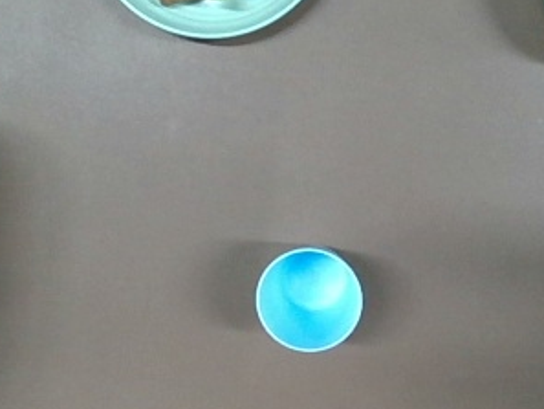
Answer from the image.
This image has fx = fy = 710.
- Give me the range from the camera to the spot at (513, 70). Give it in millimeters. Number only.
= 571
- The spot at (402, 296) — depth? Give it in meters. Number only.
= 0.595
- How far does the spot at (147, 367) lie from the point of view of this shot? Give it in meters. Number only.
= 0.618
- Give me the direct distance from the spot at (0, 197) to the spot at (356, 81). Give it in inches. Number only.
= 12.5
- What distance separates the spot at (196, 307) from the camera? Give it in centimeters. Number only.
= 60.9
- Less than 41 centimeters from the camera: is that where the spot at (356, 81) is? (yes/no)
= no
